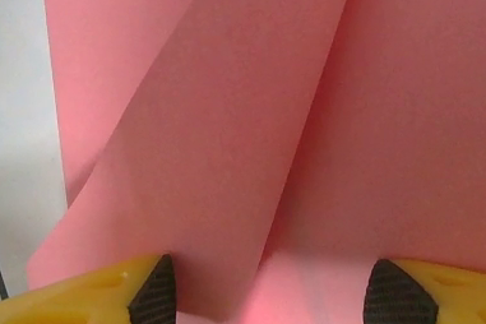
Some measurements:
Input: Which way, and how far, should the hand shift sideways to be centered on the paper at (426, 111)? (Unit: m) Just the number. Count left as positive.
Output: -0.023
